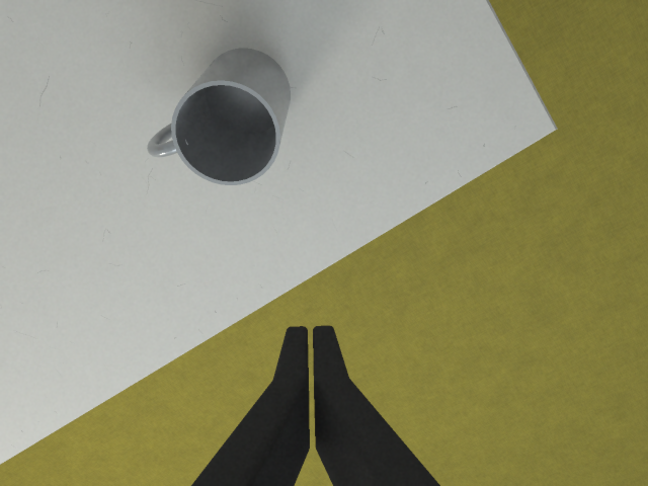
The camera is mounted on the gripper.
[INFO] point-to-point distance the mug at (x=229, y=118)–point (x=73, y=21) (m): 0.144
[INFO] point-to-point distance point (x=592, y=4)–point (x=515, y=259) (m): 0.573
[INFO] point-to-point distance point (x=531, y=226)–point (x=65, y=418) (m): 1.043
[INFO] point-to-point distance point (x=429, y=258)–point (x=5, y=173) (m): 1.004
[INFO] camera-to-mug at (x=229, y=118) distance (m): 0.489
